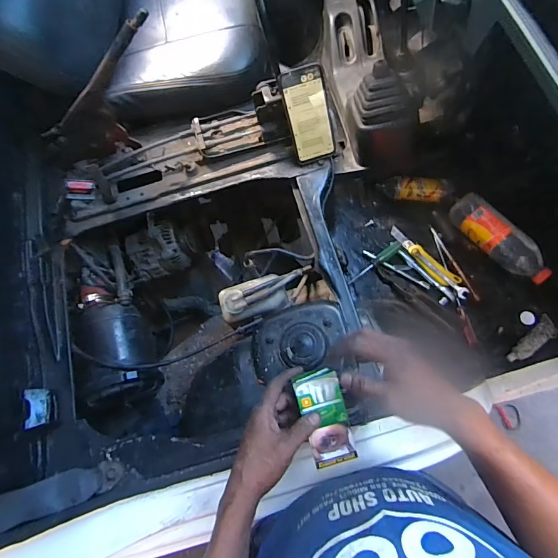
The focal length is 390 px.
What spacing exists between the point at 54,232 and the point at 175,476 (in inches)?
19.82

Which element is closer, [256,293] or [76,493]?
[76,493]

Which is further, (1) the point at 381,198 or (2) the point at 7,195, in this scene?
(1) the point at 381,198

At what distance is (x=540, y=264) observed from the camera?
2.702 feet

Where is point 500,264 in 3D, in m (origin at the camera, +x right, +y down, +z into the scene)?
(0.491, -0.032, 0.854)

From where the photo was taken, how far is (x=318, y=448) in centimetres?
49.3

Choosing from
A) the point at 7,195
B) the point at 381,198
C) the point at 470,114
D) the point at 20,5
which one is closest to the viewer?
the point at 20,5

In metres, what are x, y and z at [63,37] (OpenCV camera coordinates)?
(-0.395, -0.443, 0.707)

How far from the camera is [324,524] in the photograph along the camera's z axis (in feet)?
1.223

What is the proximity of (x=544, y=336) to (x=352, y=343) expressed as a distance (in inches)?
23.00

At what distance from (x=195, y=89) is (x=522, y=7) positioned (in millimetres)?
560

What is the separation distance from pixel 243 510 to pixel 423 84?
3.242 feet

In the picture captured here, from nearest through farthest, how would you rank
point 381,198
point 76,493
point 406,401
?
point 406,401 → point 76,493 → point 381,198

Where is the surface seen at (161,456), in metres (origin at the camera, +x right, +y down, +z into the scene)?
(-0.187, 0.282, 0.623)

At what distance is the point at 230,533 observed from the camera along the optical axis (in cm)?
41.1

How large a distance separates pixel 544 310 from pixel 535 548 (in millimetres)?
604

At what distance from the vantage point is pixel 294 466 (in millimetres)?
621

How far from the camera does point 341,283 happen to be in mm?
680

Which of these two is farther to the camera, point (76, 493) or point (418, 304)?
point (418, 304)

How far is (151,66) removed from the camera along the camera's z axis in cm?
76.5

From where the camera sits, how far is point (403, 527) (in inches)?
13.09

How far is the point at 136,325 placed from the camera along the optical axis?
80.4 cm

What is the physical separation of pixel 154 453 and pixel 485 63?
935 millimetres
